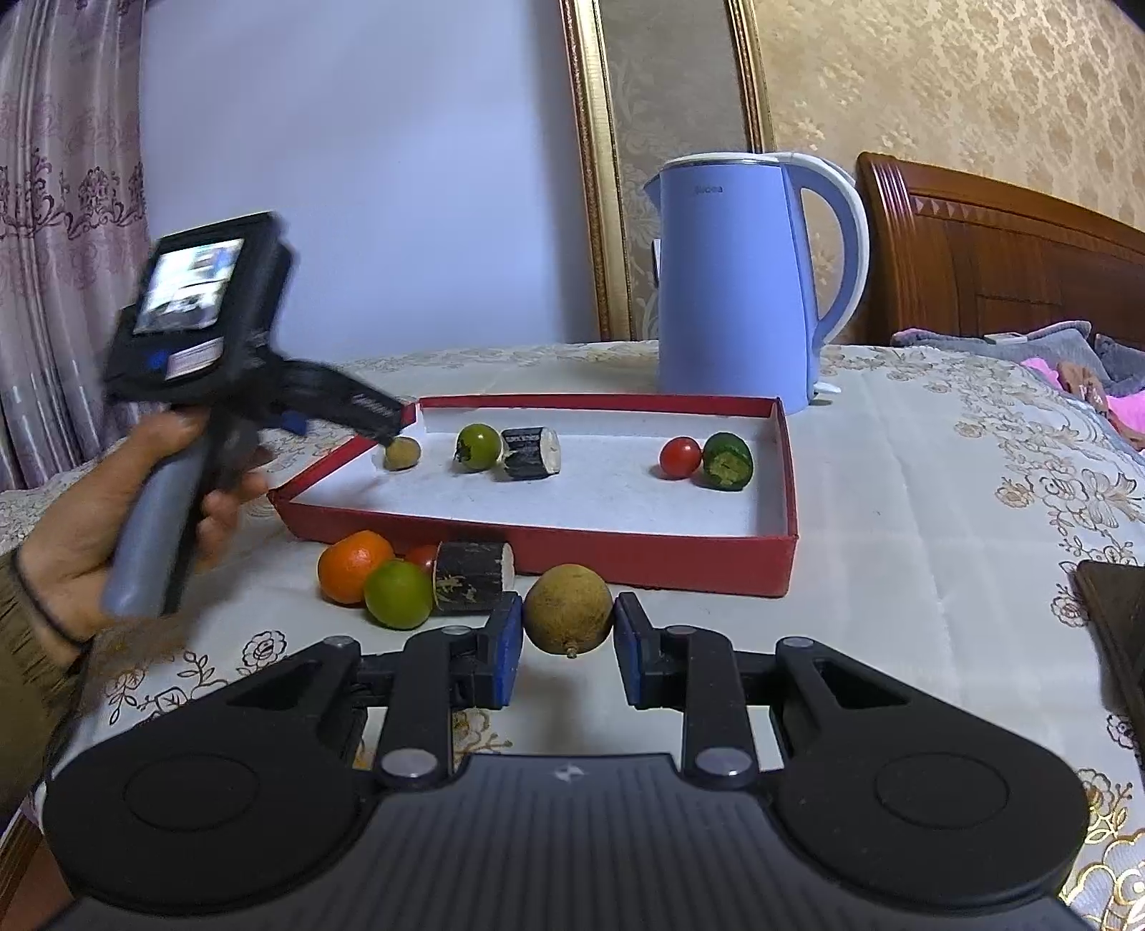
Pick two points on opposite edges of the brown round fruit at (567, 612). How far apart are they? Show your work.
True size ≈ 2.4 cm
Opposite edges: (561, 655), (574, 564)
Apparent size = √((574 - 561)² + (655 - 564)²) = 92 px
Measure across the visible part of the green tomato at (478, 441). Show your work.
True size ≈ 3.5 cm
Opposite edges: (478, 423), (478, 470)
Apparent size = 470 - 423 = 47 px
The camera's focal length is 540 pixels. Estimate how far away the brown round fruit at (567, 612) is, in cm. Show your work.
Depth = focal length × true size / apparent size = 540 × 2.4 / 92 = 14.1 cm
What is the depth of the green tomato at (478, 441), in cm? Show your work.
Depth = focal length × true size / apparent size = 540 × 3.5 / 47 = 40.2 cm
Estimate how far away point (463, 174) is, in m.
1.053
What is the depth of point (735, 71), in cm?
84.3
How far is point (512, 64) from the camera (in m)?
0.930
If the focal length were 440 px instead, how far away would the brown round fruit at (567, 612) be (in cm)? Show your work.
Depth = focal length × true size / apparent size = 440 × 2.4 / 92 = 11.5 cm
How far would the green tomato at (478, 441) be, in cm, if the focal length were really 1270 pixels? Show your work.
Depth = focal length × true size / apparent size = 1270 × 3.5 / 47 = 94.6 cm
